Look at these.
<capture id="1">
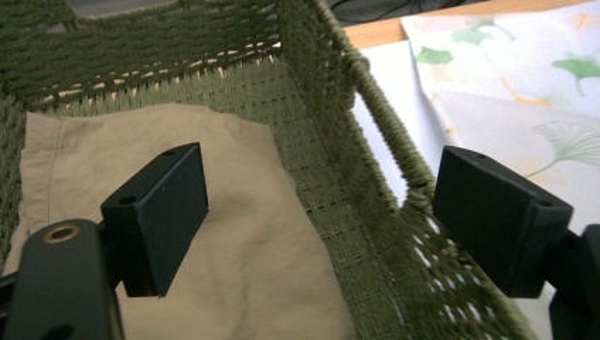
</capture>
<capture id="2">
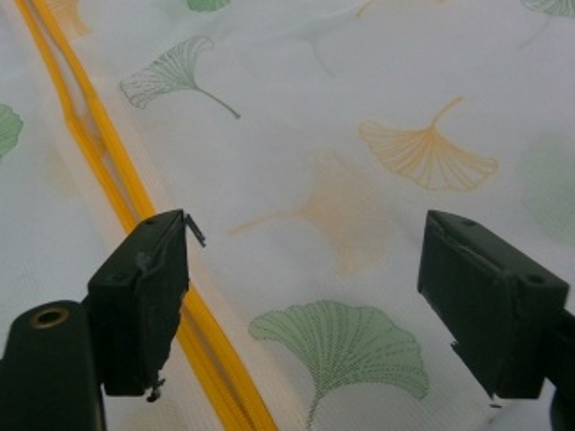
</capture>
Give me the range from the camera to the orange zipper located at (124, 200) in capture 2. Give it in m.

0.167 metres

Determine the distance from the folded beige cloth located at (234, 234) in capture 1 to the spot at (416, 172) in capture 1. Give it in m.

0.110 metres

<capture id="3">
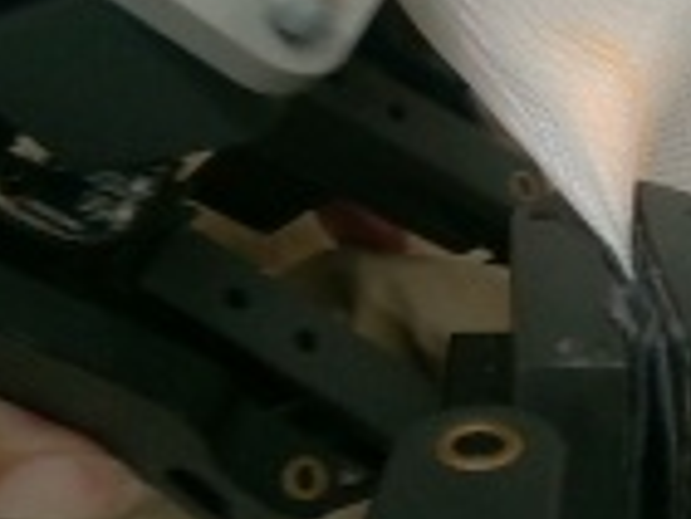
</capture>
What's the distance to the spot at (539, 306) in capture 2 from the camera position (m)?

0.067 metres

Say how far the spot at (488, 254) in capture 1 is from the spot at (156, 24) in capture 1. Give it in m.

0.295 metres

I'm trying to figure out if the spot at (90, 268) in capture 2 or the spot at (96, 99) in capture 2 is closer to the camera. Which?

The spot at (90, 268) in capture 2

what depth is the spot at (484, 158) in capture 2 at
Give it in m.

0.172 metres

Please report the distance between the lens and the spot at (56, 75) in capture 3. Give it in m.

0.116 metres

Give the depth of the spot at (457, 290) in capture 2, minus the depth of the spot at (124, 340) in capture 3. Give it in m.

-0.054 metres

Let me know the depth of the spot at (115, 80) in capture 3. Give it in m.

0.114 metres

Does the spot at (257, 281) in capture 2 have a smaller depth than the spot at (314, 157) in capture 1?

Yes

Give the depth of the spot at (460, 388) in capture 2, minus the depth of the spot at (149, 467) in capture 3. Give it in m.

-0.025 metres

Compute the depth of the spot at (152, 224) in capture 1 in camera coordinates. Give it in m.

0.072 metres

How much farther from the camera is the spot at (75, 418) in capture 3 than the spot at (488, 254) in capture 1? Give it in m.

0.063 metres

